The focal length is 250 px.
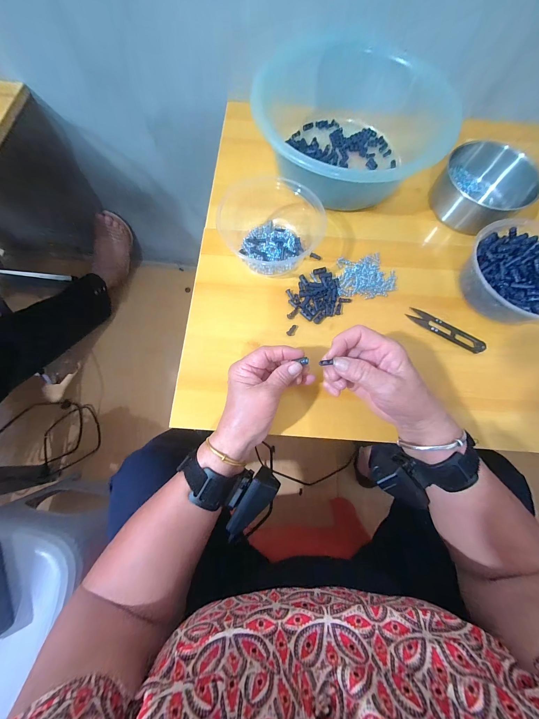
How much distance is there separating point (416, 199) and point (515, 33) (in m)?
0.235

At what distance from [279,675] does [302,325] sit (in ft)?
0.996

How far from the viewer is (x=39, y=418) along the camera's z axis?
0.740 metres

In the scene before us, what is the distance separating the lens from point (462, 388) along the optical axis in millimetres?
310

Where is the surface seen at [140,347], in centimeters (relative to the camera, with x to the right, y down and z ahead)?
(-42.7, -4.1, 82.4)

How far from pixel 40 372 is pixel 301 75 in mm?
918

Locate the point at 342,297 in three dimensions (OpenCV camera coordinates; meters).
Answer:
(0.101, -0.086, 0.341)

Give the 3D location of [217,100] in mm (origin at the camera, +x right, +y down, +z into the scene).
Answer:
(-98, -486, 467)

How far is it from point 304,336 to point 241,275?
0.123 meters

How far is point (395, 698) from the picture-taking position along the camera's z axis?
0.480 feet

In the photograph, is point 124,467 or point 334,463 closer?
point 124,467

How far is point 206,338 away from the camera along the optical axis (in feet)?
1.043

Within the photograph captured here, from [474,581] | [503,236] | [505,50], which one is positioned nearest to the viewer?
[474,581]

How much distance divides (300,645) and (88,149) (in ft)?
2.846

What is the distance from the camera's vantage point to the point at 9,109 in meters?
0.438

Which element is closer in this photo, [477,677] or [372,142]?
[477,677]

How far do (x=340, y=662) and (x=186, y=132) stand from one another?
2.585 feet

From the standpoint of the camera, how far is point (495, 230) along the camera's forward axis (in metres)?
0.318

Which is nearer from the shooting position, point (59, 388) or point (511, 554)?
point (511, 554)

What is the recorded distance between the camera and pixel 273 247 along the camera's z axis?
355mm

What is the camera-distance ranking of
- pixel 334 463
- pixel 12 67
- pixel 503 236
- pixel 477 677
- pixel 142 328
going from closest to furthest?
1. pixel 477 677
2. pixel 503 236
3. pixel 12 67
4. pixel 334 463
5. pixel 142 328

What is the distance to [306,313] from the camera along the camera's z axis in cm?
33.1

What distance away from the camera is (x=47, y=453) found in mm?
700
